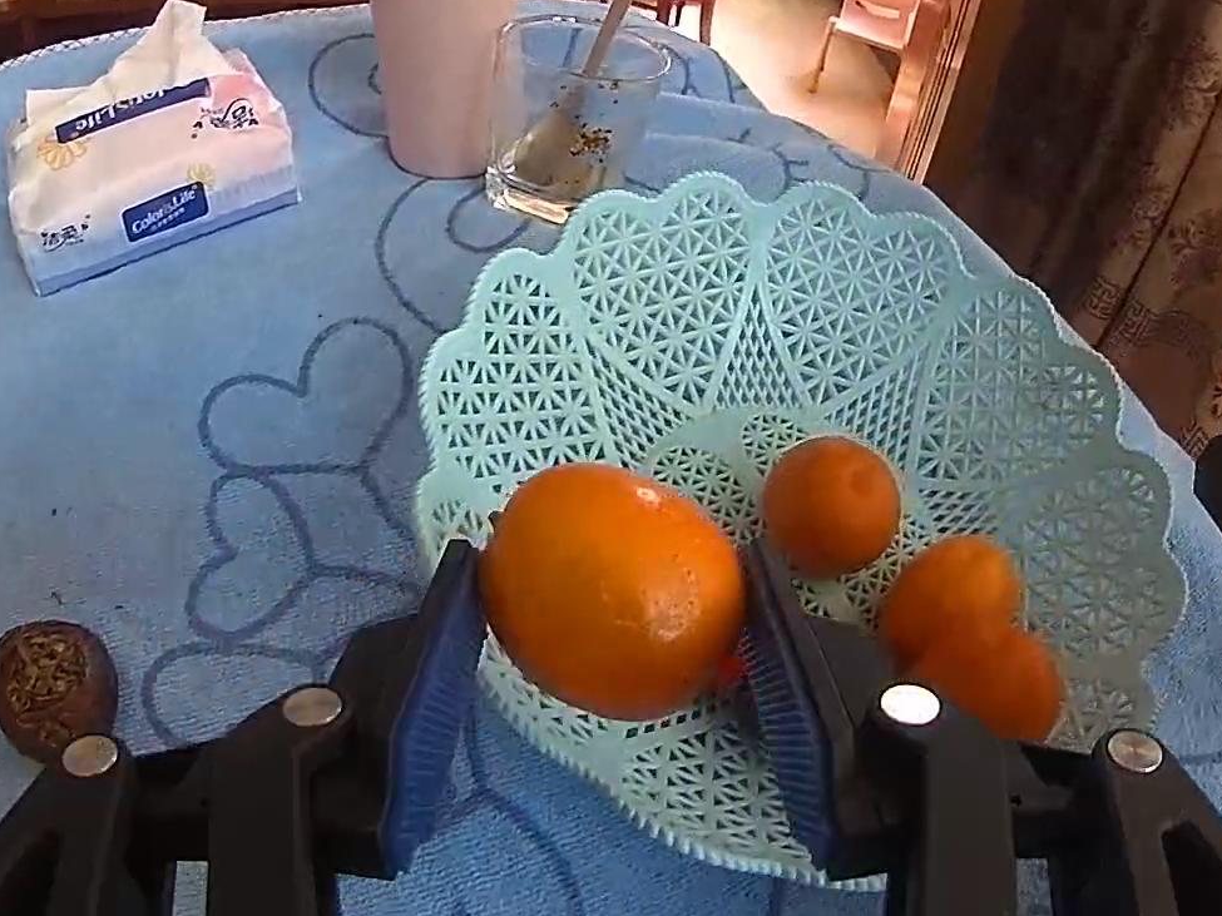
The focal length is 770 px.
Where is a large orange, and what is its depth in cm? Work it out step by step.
Position in the image: (607, 584)
Edge pixels: (490, 540), (732, 644)
Apparent span = √((732 − 490)² + (644 − 540)²) = 263 px
Physical span ≈ 3.7 cm
Distance from the camera = focal length × physical span / apparent span = 770 × 3.7 / 263 = 10.8 cm
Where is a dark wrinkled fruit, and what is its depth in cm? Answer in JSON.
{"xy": [50, 669], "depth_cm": 14.2}
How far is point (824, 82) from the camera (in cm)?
268.5
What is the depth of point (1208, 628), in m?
0.190
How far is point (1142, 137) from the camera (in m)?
0.732
